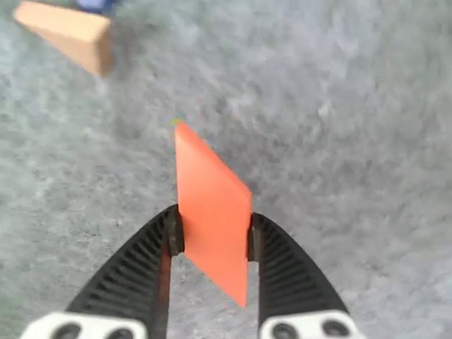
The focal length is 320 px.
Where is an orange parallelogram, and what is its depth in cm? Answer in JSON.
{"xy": [210, 207], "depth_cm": 11.8}
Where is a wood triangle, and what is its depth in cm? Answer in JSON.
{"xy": [67, 32], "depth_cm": 9.4}
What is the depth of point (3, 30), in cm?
11.4
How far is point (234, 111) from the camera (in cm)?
12.8
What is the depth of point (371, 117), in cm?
13.0
